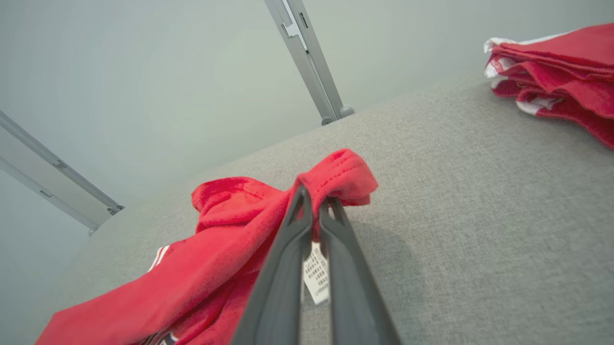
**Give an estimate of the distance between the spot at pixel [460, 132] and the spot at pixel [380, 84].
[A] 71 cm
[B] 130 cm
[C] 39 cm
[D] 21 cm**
[C] 39 cm

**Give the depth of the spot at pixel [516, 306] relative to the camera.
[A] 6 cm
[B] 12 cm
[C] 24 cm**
[B] 12 cm

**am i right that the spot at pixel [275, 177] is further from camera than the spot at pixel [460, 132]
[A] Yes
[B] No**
[A] Yes

